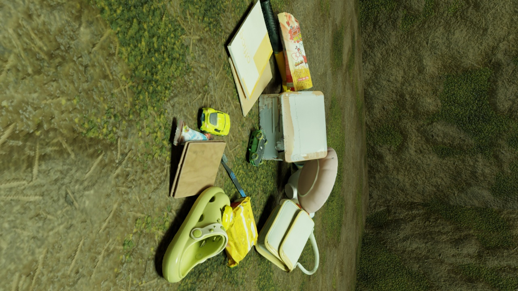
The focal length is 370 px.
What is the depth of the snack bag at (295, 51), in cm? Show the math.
Opposite edges: (284, 12), (301, 90)
True size ≈ 22.1 cm
Size in pixels = √((301 - 284)² + (90 - 12)²) = 80 px
Depth = focal length × true size / size in pixels = 370 × 22.1 / 80 = 102.2 cm
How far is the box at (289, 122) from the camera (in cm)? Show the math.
Opposite edges: (293, 91), (293, 162)
True size ≈ 18.5 cm
Size in pixels = 162 - 91 = 71 px
Depth = focal length × true size / size in pixels = 370 × 18.5 / 71 = 96.4 cm
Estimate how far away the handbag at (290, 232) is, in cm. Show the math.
Opposite edges: (287, 199), (287, 271)
True size ≈ 19.1 cm
Size in pixels = 271 - 199 = 72 px
Depth = focal length × true size / size in pixels = 370 × 19.1 / 72 = 98.2 cm
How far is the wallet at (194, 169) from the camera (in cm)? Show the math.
Opposite edges: (170, 195), (225, 142)
True size ≈ 13.5 cm
Size in pixels = √((225 - 170)² + (195 - 142)²) = 76 px
Depth = focal length × true size / size in pixels = 370 × 13.5 / 76 = 65.7 cm
